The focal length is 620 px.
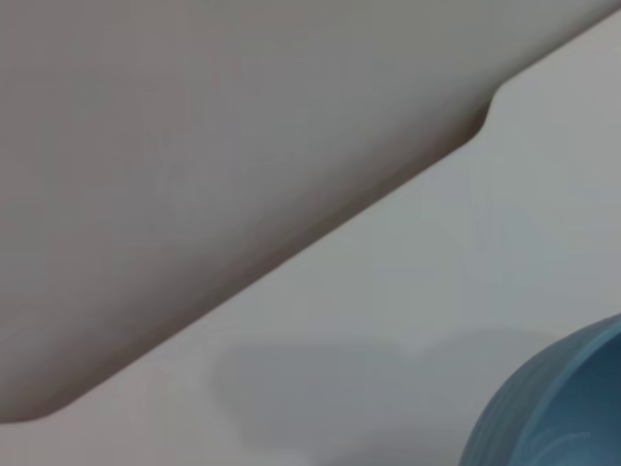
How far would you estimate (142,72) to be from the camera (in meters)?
0.258

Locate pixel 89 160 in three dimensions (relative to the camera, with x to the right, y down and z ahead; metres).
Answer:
(-0.097, -0.032, 0.273)

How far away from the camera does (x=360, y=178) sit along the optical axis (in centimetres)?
43.2

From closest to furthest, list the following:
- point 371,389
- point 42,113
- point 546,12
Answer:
point 42,113 < point 371,389 < point 546,12

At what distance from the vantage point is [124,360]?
1.304 feet

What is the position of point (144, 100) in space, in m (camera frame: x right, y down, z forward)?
(-0.072, -0.057, 0.268)

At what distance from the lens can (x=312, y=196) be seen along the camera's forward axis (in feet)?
1.340

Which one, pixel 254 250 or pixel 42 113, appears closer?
pixel 42 113

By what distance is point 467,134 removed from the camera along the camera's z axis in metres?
0.481

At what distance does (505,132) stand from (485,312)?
0.141 metres

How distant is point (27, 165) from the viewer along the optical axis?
25.6 centimetres

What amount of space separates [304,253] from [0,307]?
167mm

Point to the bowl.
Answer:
[562,421]

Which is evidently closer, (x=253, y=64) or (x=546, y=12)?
(x=253, y=64)

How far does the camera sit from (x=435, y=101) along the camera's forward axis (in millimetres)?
423

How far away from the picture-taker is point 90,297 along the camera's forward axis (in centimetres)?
33.9

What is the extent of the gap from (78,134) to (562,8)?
35.0cm

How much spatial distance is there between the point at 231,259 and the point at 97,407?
4.71 inches
